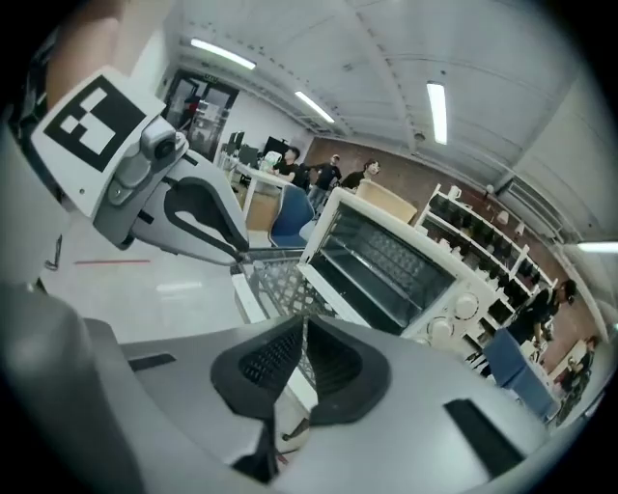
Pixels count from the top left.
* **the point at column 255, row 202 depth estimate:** 178.3 cm
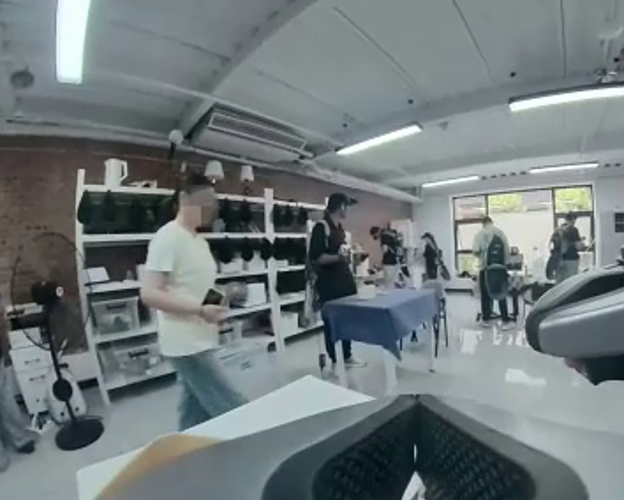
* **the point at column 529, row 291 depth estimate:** 273.7 cm
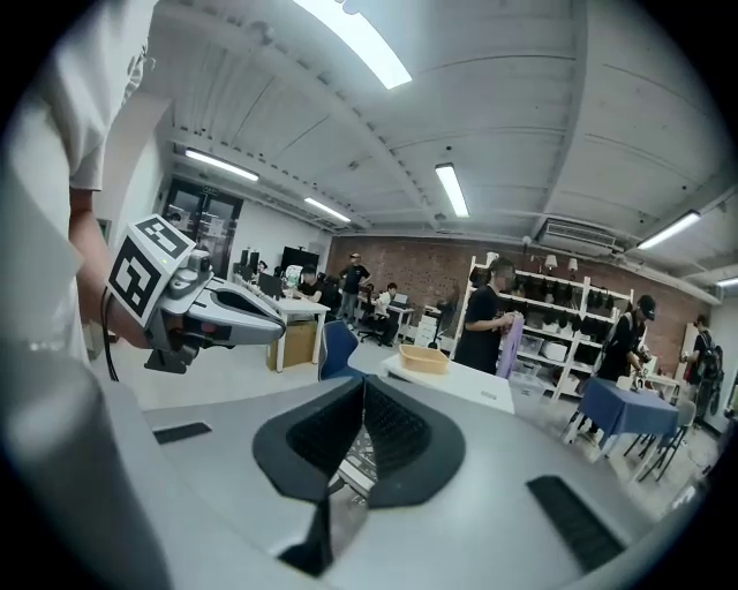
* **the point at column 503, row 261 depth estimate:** 110.0 cm
